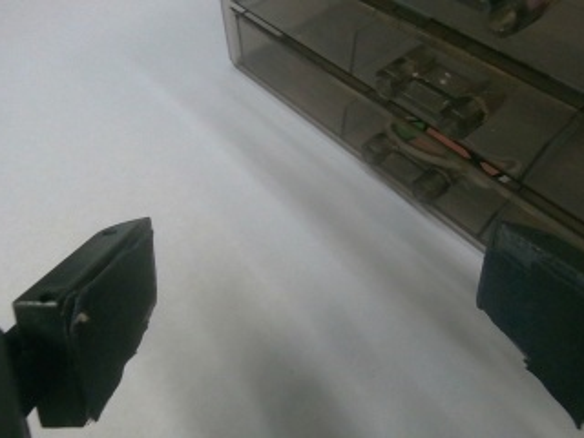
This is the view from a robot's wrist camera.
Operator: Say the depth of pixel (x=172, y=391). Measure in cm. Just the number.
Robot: 12.9
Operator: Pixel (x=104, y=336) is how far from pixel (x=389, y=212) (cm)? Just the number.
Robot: 12.1
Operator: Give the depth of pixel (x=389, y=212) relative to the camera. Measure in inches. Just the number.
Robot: 6.4
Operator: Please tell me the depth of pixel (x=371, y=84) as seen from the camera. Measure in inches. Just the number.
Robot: 5.9
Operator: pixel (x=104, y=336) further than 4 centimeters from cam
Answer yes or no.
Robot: yes
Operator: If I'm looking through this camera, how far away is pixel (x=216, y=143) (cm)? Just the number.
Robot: 18.6
